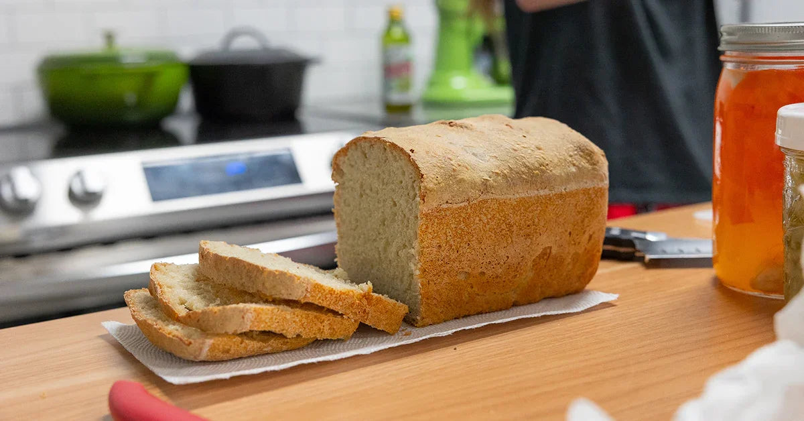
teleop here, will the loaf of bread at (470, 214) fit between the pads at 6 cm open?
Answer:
nope
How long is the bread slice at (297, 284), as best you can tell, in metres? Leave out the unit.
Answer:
0.134
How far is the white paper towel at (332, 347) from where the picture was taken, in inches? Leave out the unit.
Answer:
29.8
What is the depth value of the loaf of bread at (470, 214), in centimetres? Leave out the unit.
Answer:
79.8
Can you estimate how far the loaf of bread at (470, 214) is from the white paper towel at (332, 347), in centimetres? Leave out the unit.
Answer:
12.6
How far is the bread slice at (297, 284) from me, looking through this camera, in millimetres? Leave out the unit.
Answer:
738
